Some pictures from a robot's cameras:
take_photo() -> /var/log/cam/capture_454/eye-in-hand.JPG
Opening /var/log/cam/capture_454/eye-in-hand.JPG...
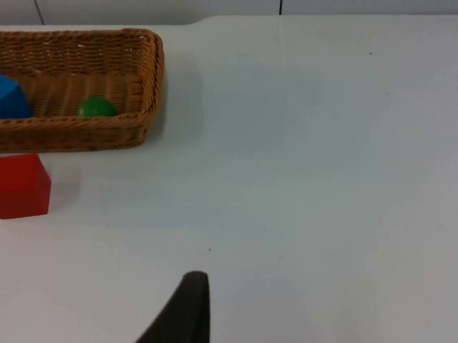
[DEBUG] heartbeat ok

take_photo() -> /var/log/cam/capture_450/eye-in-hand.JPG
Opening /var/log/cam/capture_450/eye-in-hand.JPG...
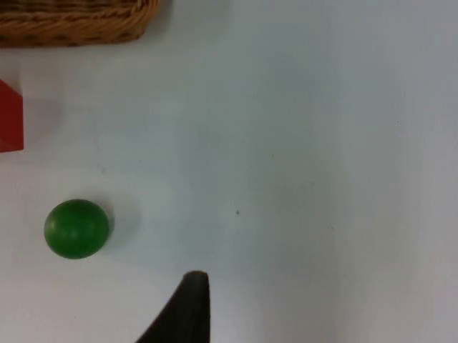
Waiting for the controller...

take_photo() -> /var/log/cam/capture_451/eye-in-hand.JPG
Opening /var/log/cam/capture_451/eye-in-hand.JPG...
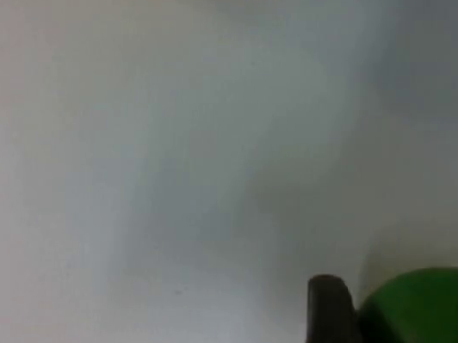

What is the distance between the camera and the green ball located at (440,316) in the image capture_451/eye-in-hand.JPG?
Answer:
9.9cm
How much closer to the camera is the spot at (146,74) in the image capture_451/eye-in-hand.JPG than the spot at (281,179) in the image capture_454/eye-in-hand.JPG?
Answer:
37.4cm
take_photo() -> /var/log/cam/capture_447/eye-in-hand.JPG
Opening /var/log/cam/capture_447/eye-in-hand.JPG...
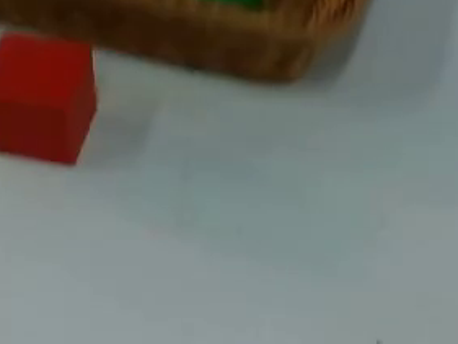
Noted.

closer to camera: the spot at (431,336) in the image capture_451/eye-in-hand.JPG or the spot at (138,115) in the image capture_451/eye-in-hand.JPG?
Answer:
the spot at (431,336) in the image capture_451/eye-in-hand.JPG
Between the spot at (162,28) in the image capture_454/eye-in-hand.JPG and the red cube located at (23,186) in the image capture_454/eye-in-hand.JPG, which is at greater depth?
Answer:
the spot at (162,28) in the image capture_454/eye-in-hand.JPG
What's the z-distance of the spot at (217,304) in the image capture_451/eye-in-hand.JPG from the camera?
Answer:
14.4cm
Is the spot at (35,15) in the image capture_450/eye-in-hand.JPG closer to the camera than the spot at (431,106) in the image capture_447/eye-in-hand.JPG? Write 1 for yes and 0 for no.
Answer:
1
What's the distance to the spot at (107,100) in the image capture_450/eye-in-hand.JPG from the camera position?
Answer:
37.2cm
